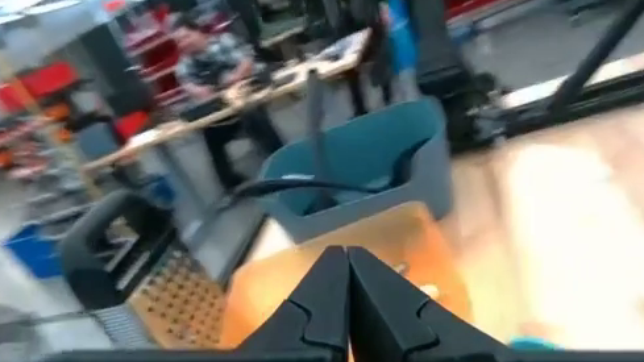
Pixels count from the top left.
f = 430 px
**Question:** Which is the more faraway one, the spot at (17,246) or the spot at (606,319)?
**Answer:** the spot at (17,246)

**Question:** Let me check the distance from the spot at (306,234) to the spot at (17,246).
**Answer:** about 3.67 metres

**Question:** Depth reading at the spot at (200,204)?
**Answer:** about 3.16 metres

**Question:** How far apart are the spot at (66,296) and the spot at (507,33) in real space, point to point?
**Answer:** about 3.96 metres

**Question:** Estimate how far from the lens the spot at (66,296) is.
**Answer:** about 2.91 metres

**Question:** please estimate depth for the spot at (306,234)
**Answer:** about 0.58 metres

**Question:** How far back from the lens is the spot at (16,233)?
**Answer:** about 3.37 metres

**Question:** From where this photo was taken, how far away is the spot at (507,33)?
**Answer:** about 3.58 metres

